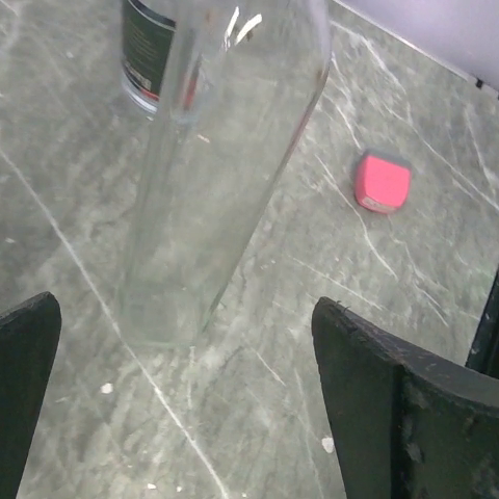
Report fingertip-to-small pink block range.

309 mm.

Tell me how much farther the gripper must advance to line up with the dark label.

235 mm.

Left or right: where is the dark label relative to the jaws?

Left.

